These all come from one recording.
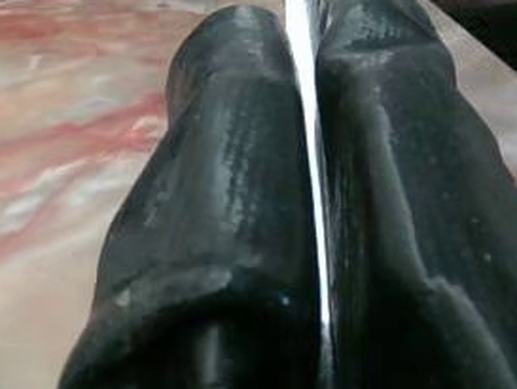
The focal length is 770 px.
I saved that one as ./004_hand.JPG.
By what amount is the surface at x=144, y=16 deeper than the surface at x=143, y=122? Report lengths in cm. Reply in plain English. Roughly 19.5 centimetres.
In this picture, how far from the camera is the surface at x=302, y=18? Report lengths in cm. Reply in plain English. Approximately 9.7 centimetres.
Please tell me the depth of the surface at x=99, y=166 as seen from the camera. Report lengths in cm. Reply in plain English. Roughly 43.9 centimetres.
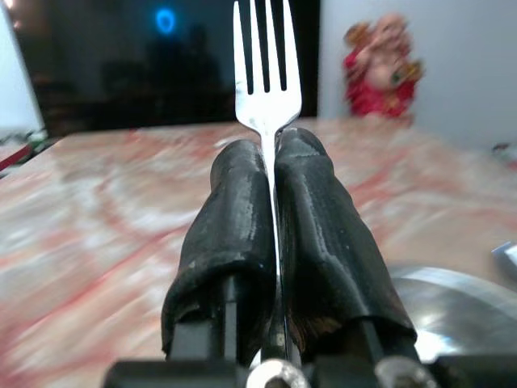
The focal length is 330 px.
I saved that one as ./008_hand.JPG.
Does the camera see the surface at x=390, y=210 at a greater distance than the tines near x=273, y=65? yes
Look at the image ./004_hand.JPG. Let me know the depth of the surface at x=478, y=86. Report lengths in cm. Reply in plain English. Its depth is about 52.1 centimetres.
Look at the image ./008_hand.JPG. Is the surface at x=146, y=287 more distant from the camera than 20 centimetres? yes
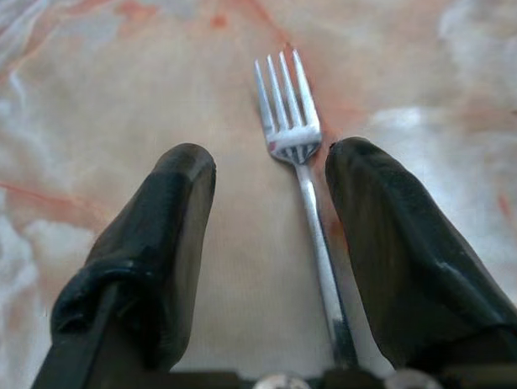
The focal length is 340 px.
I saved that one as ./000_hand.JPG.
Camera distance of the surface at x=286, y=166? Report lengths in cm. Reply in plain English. The depth is 13.2 centimetres.
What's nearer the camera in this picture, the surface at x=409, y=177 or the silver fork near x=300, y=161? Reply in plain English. Should be the surface at x=409, y=177.
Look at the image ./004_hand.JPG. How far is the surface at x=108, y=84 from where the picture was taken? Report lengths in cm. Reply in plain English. The camera is 54.4 centimetres from the surface at x=108, y=84.
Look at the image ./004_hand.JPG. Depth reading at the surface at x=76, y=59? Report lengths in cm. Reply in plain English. 58.9 centimetres.
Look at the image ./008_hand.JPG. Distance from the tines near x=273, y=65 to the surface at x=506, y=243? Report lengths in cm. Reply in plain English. The distance is about 33.2 centimetres.
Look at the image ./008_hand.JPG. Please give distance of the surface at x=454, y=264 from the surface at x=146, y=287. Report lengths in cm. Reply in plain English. It's about 27.8 centimetres.
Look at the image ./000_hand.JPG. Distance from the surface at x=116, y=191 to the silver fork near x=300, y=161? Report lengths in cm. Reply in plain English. Close to 8.1 centimetres.
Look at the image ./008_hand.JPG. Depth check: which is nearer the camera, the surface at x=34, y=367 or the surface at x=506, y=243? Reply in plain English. The surface at x=34, y=367 sits closer.
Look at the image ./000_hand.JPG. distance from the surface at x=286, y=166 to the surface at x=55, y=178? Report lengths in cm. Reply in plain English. About 11.3 centimetres apart.
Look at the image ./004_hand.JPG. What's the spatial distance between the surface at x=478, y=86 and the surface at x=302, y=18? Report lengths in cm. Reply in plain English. Roughly 45.1 centimetres in a straight line.
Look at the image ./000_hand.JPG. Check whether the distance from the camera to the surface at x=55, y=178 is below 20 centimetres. yes
